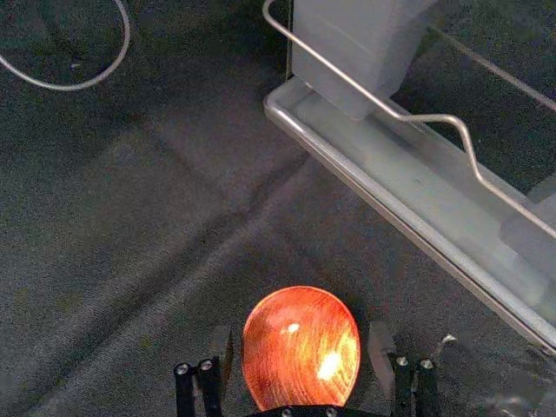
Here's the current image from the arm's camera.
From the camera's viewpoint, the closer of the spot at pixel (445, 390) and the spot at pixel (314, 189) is the spot at pixel (445, 390).
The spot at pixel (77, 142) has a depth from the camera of 25.1 cm.
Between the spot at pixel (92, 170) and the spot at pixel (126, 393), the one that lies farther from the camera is the spot at pixel (92, 170).
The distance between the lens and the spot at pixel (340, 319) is 17.8 cm.
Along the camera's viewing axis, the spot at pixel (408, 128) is 24.0 cm out.
